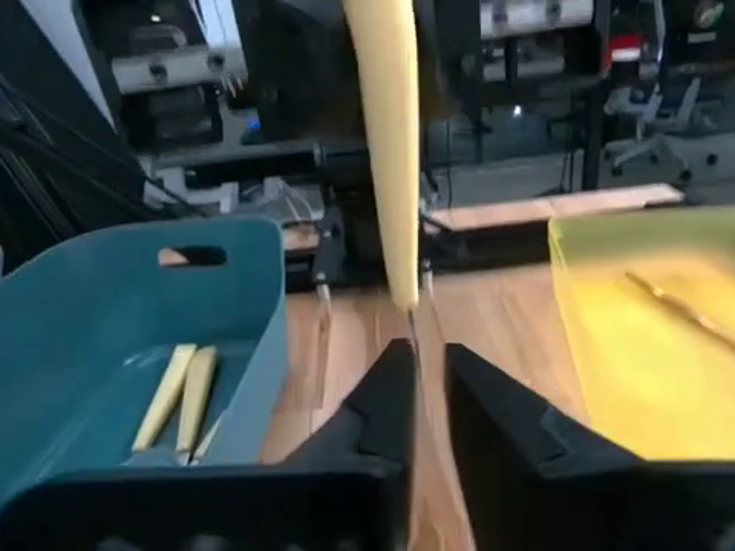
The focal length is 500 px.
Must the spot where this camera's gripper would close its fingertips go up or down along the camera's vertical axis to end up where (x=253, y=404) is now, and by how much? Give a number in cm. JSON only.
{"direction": "down", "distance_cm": 6.0}

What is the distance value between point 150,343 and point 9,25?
262.2 cm

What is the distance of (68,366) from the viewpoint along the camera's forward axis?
38.6 cm

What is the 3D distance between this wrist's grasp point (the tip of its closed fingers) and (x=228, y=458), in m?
0.20

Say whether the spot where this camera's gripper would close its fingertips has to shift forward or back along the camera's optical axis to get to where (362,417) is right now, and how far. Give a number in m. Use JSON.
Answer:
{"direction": "back", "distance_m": 0.039}

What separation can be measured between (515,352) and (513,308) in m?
0.07

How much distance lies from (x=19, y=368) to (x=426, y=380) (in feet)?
0.94

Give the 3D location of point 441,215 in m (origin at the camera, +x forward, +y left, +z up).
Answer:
(0.649, -0.099, 0.080)

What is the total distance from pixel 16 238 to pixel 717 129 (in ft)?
12.62

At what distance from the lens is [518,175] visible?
3.29 meters

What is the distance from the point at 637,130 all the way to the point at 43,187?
3.44m

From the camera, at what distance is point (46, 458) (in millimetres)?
352

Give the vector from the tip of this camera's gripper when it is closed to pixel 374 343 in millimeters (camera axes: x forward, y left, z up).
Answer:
(322, 9, -41)

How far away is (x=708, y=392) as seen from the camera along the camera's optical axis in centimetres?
32.5

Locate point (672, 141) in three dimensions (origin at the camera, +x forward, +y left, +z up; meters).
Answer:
(3.141, -2.019, 0.885)

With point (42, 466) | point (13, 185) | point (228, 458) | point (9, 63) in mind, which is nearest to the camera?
point (228, 458)

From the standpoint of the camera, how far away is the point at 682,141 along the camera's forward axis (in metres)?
3.18

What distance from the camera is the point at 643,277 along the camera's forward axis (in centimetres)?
46.0

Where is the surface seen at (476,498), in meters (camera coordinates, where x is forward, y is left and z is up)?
(0.080, -0.018, -0.036)

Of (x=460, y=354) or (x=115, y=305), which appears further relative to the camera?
(x=115, y=305)

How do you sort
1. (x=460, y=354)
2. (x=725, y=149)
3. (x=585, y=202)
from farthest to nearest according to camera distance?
(x=725, y=149) → (x=585, y=202) → (x=460, y=354)

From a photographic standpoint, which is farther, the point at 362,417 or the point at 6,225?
the point at 6,225

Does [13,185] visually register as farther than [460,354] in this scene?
Yes

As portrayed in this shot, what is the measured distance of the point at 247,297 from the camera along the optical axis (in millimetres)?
424

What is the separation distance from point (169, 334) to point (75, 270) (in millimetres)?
92

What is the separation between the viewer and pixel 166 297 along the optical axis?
17.15 inches

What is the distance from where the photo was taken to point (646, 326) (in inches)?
15.66
